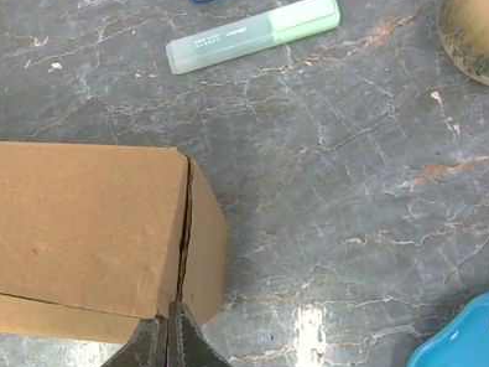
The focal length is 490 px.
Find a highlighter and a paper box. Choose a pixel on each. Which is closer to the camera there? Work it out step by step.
Highlighter: pixel (313, 15), depth: about 31.6 cm
Paper box: pixel (37, 238), depth: about 16.7 cm
Comparison: 16.7 < 31.6
Closer: paper box
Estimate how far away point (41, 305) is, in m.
0.160
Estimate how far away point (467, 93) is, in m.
0.311
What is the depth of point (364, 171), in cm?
31.9
